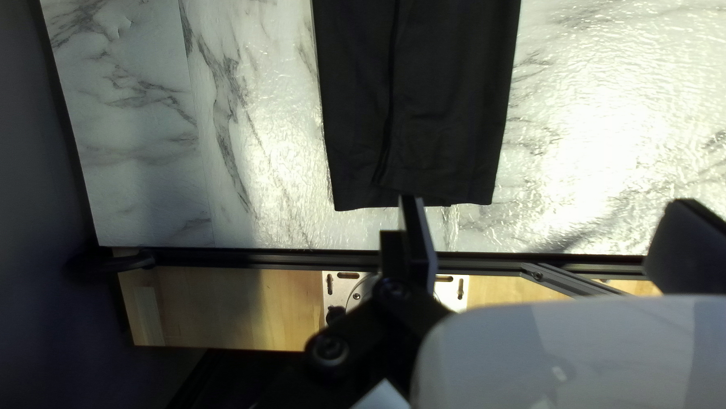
Estimate depth: the black rail at pixel [227, 259].
A. 20.8 in
B. 42.6 in
C. 10.2 in
D. 5.0 in
-> A.
How far is the spot at [25, 209] from me, looking through this camera?
A. 10.1 in
B. 18.6 in
-> B.
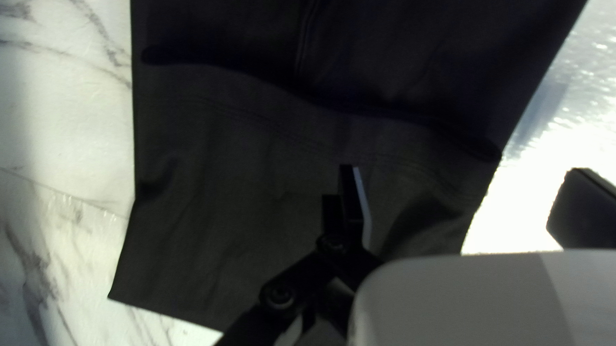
Estimate depth: the black cloth at pixel [237, 153].
A. 3.1 in
B. 8.5 in
C. 5.1 in
-> B.
How far is the spot at [569, 103] from me, looking through this camera?
A. 6.4 in
B. 54.7 in
C. 26.7 in
D. 13.0 in
-> A.
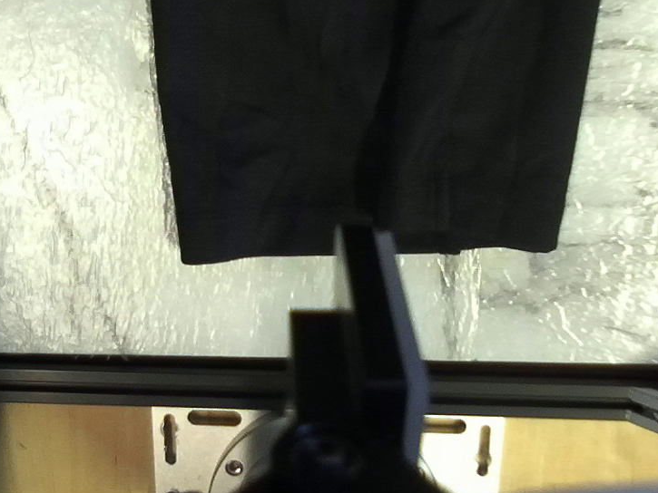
Estimate depth: the spot at [7, 275].
A. 90.1 in
B. 19.7 in
C. 42.1 in
D. 192.8 in
-> B.
How far is the spot at [495, 79] from me, looking through this camera?
A. 18.2 in
B. 51.3 in
C. 30.5 in
-> A.
